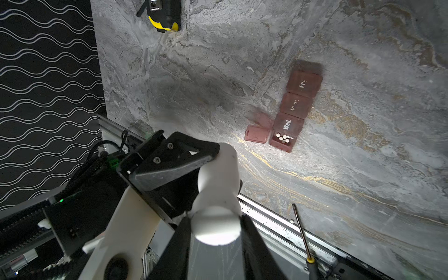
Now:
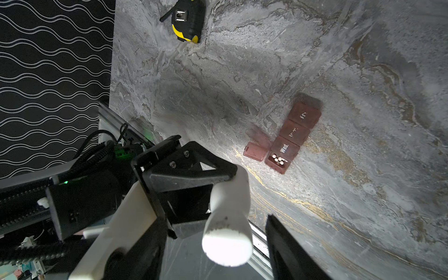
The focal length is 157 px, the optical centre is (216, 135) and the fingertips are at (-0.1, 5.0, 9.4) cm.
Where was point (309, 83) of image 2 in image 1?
[304, 46]
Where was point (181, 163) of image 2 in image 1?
[168, 157]
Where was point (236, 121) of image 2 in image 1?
[233, 106]
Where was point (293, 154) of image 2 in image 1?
[298, 128]
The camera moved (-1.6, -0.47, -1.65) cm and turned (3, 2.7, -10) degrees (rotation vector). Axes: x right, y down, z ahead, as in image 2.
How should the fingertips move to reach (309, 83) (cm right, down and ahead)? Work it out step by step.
Same point in image 1: (304, 46)
Lens distortion: small
Without the rotation = (304, 46) rotated by (-3, -2.7, 10) degrees = (305, 74)
Disparity in y = 74 - 83 = -9 px, too small to triangulate
Estimated depth ≈ 24.9 cm
Right of the camera ≈ 14.8 cm
Down from the camera ≈ -7.9 cm
From the fingertips = (right, down, depth) - fingertips = (14.8, -7.9, 24.9) - (-0.1, 5.0, 9.4) = (14.9, -12.9, 15.5) cm
Between the fingers? no
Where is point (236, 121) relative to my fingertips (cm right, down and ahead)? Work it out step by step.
Same point in image 1: (233, 106)
Lens distortion: small
Without the rotation = (233, 106) rotated by (-3, -2.7, 10) degrees = (229, 117)
Disparity in x = 229 - 236 = -7 px, too small to triangulate
Estimated depth ≈ 32.5 cm
Right of the camera = (x - centre x) · depth / focal length = (236 - 216) · 32.5 / 157 = 4.1 cm
Down from the camera = (y - centre y) · depth / focal length = (121 - 135) · 32.5 / 157 = -2.9 cm
From the fingertips = (right, down, depth) - fingertips = (4.1, -2.9, 32.5) - (-0.1, 5.0, 9.4) = (4.2, -7.9, 23.1) cm
Between the fingers? no
